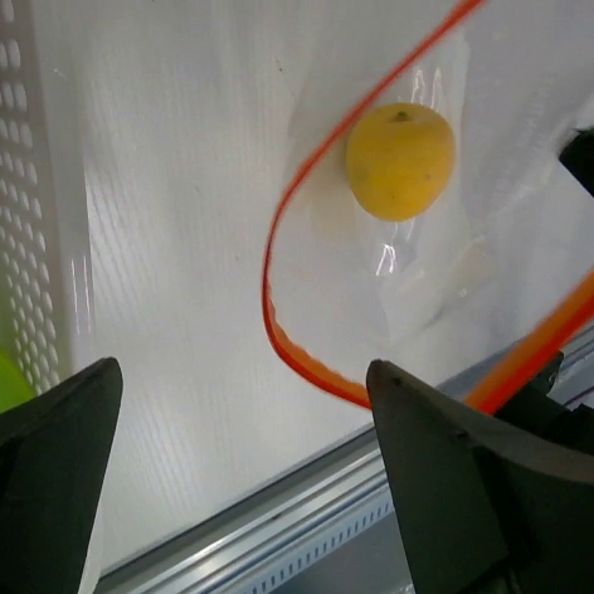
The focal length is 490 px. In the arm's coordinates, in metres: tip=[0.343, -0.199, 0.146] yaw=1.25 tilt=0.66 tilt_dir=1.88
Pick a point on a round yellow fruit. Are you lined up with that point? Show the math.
Round yellow fruit: pixel (400, 145)
Spot straight below the gripper: (110, 235)
Offset right in the image ≈ 0.155 m
Offset up in the image ≈ 0.039 m
Image right, in the arm's axes = (cos(yaw), sin(yaw)) = (cos(1.25), sin(1.25)) = (0.315, 0.949)
Image up, in the arm's axes = (-sin(yaw), cos(yaw)) = (-0.949, 0.315)
Move = offset right · image right + offset up · image up = 0.155 · (0.315, 0.949) + 0.039 · (-0.949, 0.315) = (0.012, 0.159) m
New position = tip + move = (0.343, -0.199) + (0.012, 0.159) = (0.355, -0.040) m
Distance to move = √(0.012² + 0.159²) = 0.159 m
Lined up (within 0.02 m)? 0.159 ≥ 0.02, so no
